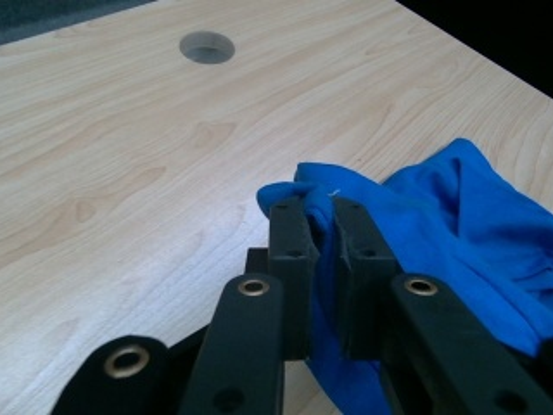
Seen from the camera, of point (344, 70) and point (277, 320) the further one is point (344, 70).
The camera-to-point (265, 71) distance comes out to 13.2 inches.
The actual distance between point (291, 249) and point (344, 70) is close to 12.4 inches.
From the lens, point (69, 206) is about 9.1 inches away.
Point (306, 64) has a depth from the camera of 13.8 inches.
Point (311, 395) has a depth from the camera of 7.6 inches.
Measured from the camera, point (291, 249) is 3.2 inches away.
